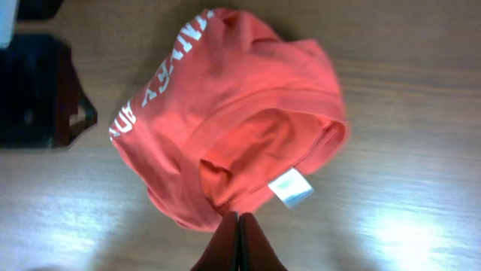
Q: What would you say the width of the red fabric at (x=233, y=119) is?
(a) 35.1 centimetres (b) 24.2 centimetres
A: b
